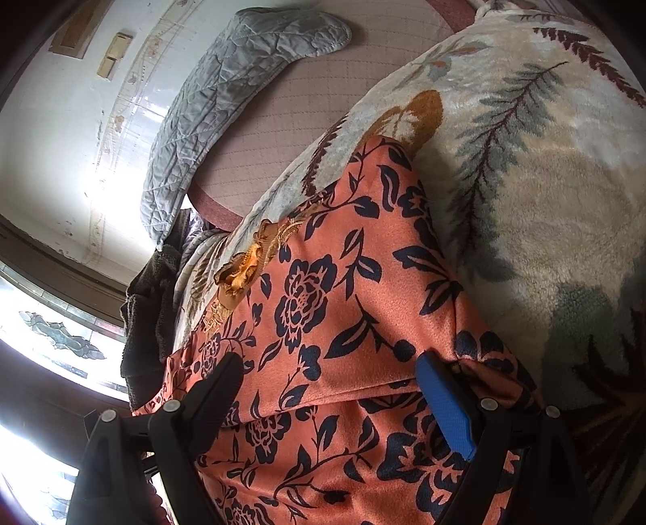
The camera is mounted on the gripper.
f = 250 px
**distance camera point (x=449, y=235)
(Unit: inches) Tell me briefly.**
Point (x=449, y=235) is at a depth of 5.4 inches.

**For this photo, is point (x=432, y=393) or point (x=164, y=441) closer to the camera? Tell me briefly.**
Point (x=432, y=393) and point (x=164, y=441) differ in depth, and the closer of them is point (x=164, y=441).

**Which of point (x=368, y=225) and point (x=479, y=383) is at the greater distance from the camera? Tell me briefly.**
Of point (x=368, y=225) and point (x=479, y=383), the one sitting further away is point (x=368, y=225).

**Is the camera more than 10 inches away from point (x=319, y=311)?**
no

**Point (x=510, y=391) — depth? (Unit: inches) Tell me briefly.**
Point (x=510, y=391) has a depth from the camera of 2.8 inches.

